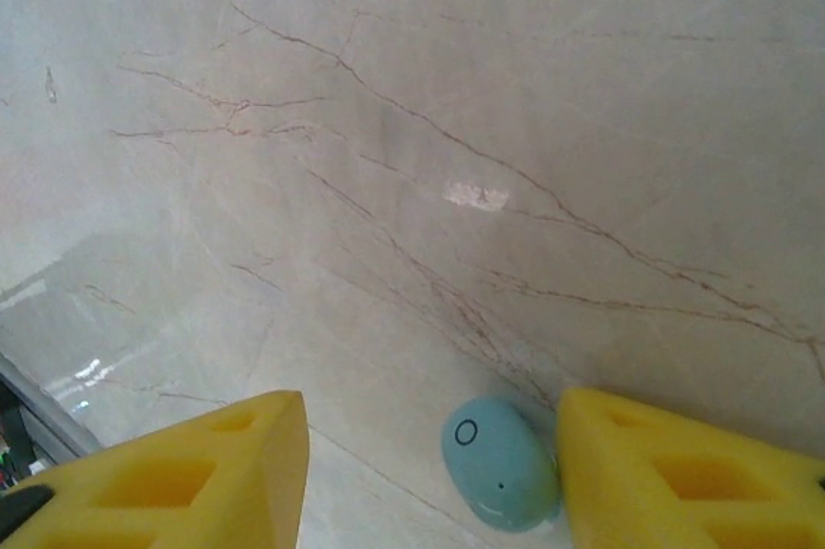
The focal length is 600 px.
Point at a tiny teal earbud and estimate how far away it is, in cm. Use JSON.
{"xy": [499, 466], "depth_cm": 9.2}
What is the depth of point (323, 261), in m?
0.120
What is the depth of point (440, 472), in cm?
12.0
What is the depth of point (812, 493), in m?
0.060
